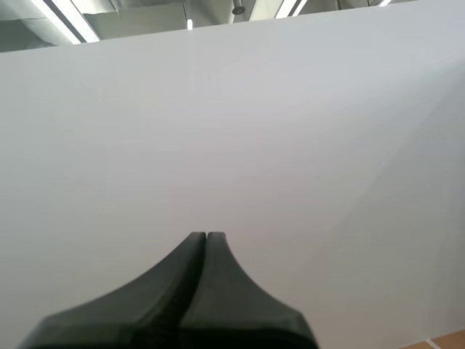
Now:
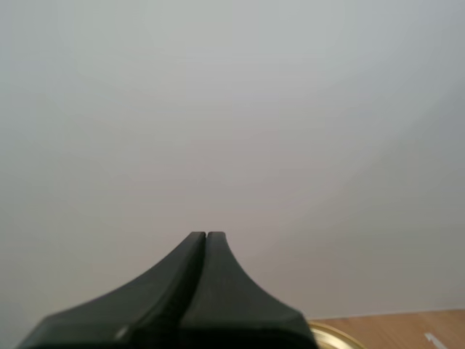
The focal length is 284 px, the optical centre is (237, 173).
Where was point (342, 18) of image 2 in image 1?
[278, 153]
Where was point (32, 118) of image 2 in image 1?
[44, 268]
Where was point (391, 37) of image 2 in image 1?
[315, 161]
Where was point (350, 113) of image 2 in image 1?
[295, 220]
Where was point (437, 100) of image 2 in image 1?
[355, 199]
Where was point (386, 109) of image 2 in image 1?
[321, 212]
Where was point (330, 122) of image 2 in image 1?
[282, 229]
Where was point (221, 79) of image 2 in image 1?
[194, 212]
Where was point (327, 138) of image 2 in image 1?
[281, 241]
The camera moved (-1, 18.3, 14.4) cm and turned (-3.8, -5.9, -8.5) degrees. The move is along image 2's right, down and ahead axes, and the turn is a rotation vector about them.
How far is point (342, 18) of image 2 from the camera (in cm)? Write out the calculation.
Same point in image 1: (278, 153)
Lens distortion: small
Without the rotation = (278, 153) rotated by (3.8, 5.9, 8.5) degrees = (313, 142)
Parallax in y = 142 - 18 = 124 px
Pixels from centre = 142 - 173 = -31 px
Depth = (focal length · move down - pixels from centre · move ahead) / parallax = (284 · 18.3 - (-31) · 14.4) / 124 = (5197.2 - (-446.4)) / 124 = 5643.6 / 124 = 45.5 cm
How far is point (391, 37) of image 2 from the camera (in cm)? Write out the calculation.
Same point in image 1: (315, 161)
Lens distortion: small
Without the rotation = (315, 161) rotated by (3.8, 5.9, 8.5) degrees = (350, 156)
Parallax in y = 156 - 37 = 119 px
Pixels from centre = 156 - 173 = -17 px
Depth = (focal length · move down - pixels from centre · move ahead) / parallax = (284 · 18.3 - (-17) · 14.4) / 119 = (5197.2 - (-244.8)) / 119 = 5442 / 119 = 45.7 cm
